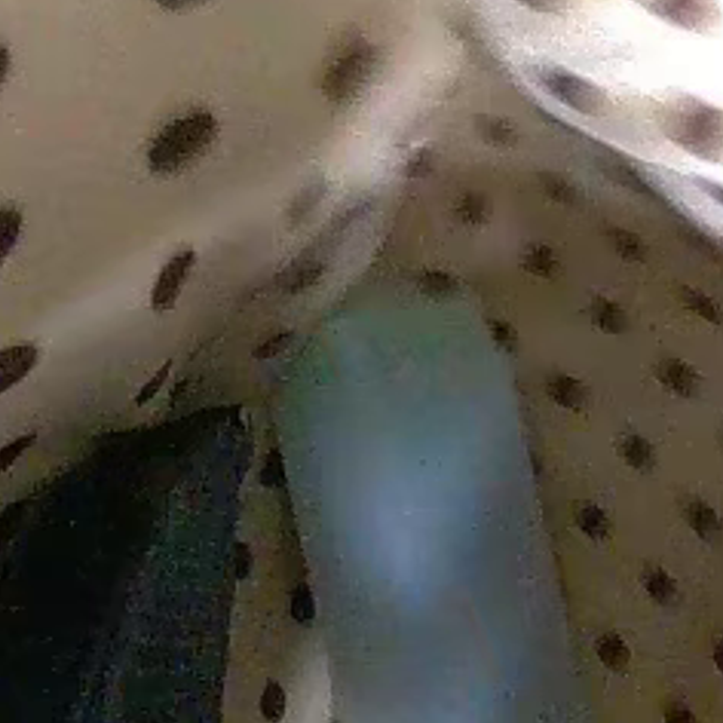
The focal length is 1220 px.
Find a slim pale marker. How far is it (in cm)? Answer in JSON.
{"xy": [442, 672], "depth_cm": 11.4}
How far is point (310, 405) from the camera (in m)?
0.114
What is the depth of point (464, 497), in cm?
11.5
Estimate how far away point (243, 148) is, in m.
0.077
